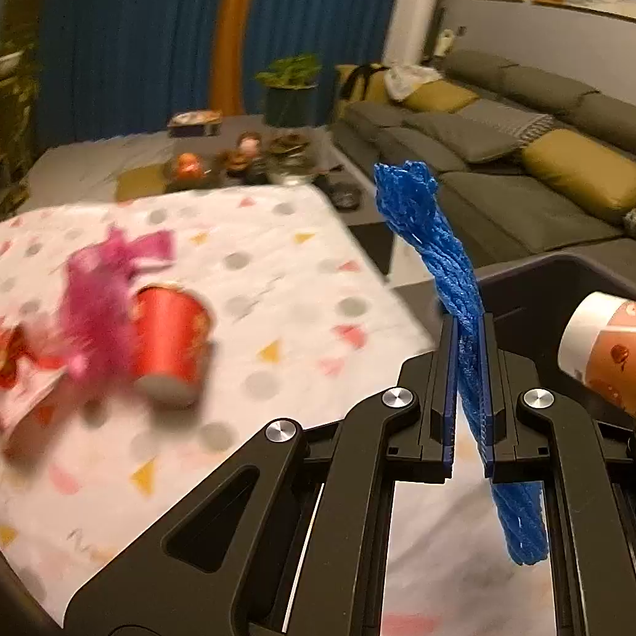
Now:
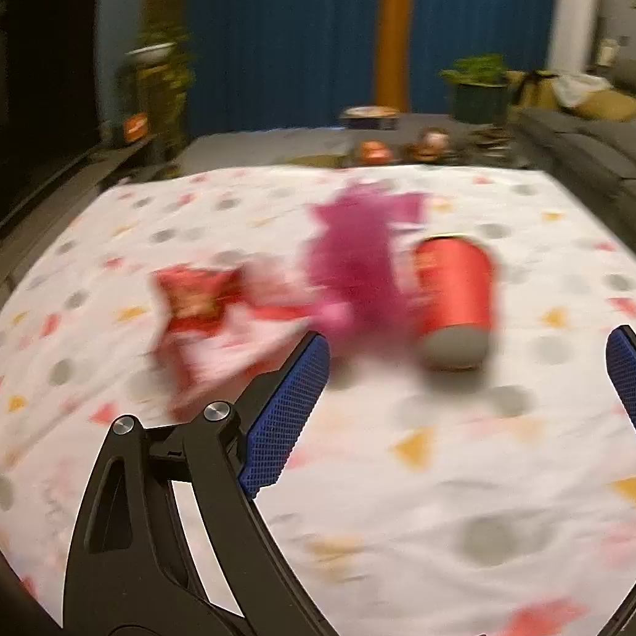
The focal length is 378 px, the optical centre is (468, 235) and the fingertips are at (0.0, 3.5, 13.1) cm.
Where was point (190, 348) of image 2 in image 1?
out of view
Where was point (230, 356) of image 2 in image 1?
[19, 405]
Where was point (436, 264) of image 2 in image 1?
[145, 314]
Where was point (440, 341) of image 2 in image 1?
[148, 386]
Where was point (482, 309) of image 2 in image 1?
[180, 355]
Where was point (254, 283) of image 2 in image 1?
[30, 339]
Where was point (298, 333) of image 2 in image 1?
[56, 382]
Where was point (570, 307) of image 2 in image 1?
[288, 340]
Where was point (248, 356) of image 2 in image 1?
[27, 405]
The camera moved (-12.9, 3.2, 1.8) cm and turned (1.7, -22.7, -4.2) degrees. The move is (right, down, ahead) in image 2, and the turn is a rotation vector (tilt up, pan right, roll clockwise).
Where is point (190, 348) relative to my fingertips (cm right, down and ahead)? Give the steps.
Same point in image 1: out of view, so can't triangulate
Depth: about 15.6 cm
Right of the camera: about -15.0 cm
Down from the camera: about 6.2 cm
From the fingertips = (right, down, depth) - fingertips = (-15.0, 6.2, 15.6) - (0.0, 3.5, 13.1) = (-15.0, 2.7, 2.5) cm
Would closing now pinch that exact spot? no
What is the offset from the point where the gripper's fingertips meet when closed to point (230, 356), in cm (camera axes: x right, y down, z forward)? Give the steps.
Same point in image 1: (19, 405)
Lens distortion: too large to triangulate
Depth: about 17.6 cm
Right of the camera: about -13.6 cm
Down from the camera: about 6.9 cm
From the fingertips = (right, down, depth) - fingertips = (-13.6, 6.9, 17.6) - (0.0, 3.5, 13.1) = (-13.6, 3.4, 4.5) cm
Would closing now pinch that exact spot? no
